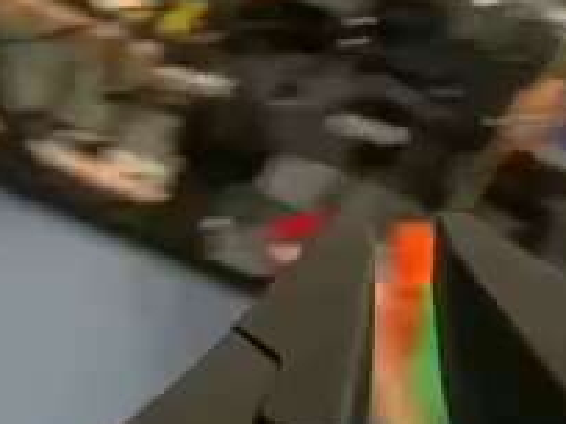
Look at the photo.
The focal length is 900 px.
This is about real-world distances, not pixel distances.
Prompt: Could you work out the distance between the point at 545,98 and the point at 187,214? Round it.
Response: 3.13 m

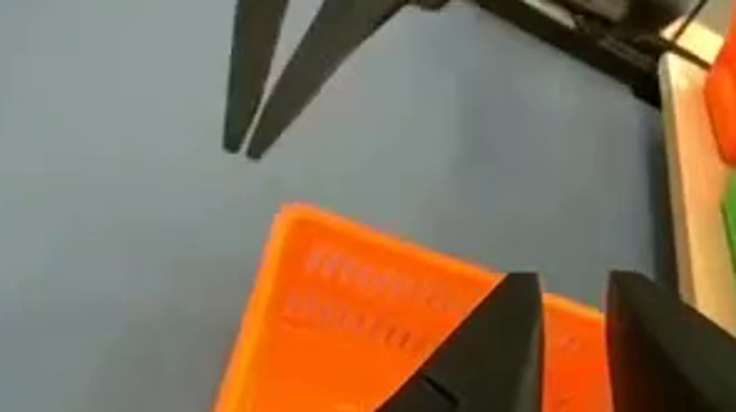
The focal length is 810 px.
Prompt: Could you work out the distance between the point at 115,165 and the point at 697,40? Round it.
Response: 0.48 m

